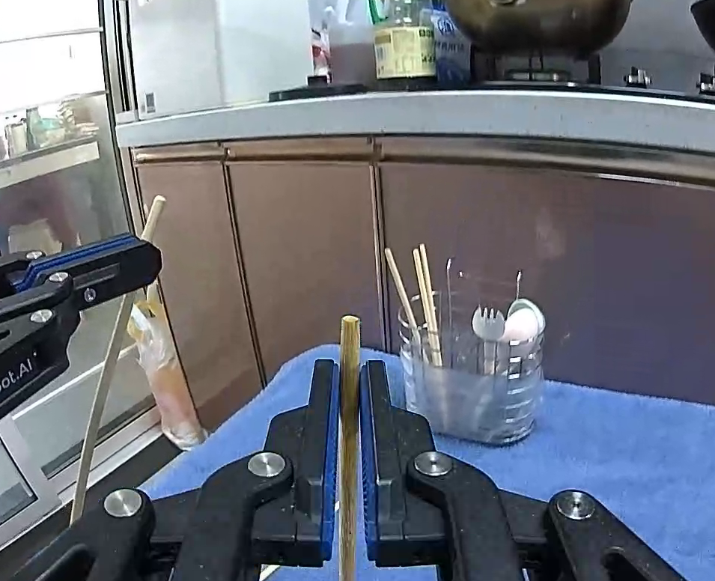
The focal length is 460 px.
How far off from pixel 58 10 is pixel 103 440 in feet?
3.561

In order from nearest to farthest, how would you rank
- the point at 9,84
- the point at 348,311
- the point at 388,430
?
1. the point at 388,430
2. the point at 348,311
3. the point at 9,84

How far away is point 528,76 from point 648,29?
41.0 centimetres

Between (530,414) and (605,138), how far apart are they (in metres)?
0.284

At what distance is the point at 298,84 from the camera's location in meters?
0.731

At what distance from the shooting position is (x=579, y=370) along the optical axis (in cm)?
50.8

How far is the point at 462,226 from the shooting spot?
513mm

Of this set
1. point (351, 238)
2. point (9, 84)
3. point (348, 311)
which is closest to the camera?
point (351, 238)

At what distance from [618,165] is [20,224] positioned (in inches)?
43.27

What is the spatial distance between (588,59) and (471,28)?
200mm

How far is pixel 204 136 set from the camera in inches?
25.64

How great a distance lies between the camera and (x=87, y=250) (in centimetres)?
15.6

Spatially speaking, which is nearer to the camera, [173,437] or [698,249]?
[698,249]

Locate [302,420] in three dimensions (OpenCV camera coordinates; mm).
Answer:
(-11, 27, 93)

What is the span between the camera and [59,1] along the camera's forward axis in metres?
0.742

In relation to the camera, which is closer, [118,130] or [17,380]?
[17,380]

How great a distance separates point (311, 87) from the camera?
0.593 meters

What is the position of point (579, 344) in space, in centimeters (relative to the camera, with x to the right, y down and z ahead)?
(25.9, 6.6, 49.5)

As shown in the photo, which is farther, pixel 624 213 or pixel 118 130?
pixel 118 130

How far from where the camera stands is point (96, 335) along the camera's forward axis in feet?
3.429

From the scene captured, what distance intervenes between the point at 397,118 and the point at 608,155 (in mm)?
233

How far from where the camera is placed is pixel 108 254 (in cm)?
15.3

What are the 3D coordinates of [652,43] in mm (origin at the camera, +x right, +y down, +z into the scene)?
(619, -496, 709)
